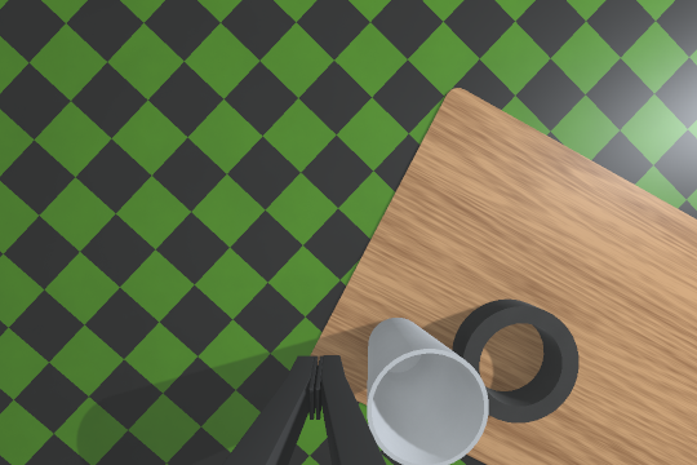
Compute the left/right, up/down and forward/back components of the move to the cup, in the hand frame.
right 3.1 in, down 3.2 in and forward 4.2 in
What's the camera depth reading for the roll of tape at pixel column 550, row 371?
11.1 in
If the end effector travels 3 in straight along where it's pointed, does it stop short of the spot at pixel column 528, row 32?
yes
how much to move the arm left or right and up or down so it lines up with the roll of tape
right 8.2 in and down 3.0 in
